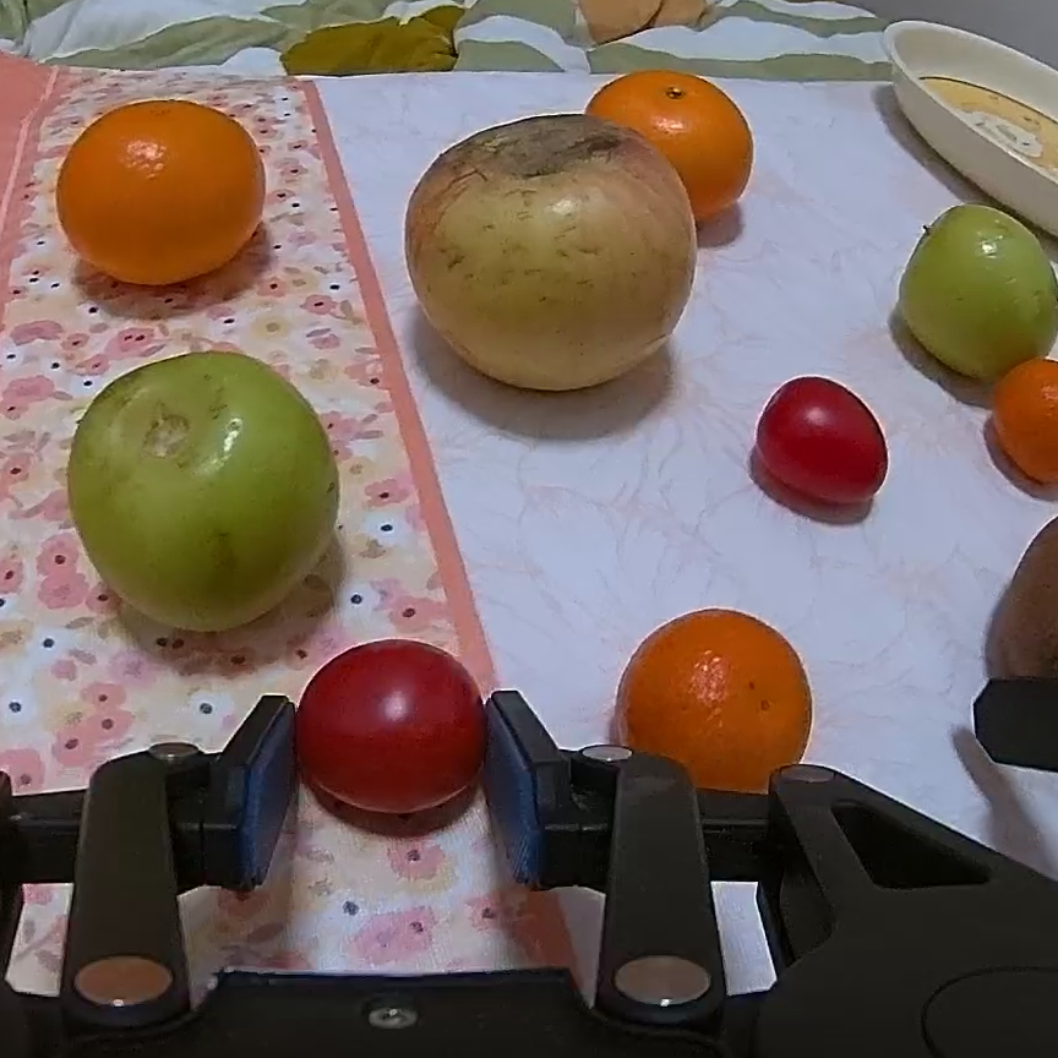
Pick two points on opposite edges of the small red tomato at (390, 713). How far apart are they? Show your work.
True size ≈ 3.0 cm
Edges: (390, 639), (390, 812)
Apparent size = 812 - 639 = 173 px
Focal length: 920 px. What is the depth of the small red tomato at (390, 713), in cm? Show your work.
Depth = focal length · true size / apparent size = 920 · 3.0 / 173 = 16.0 cm
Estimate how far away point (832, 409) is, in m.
0.203
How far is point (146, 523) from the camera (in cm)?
15.6
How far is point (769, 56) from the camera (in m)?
0.825
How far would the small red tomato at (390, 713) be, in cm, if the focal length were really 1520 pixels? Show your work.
Depth = focal length · true size / apparent size = 1520 · 3.0 / 173 = 26.4 cm
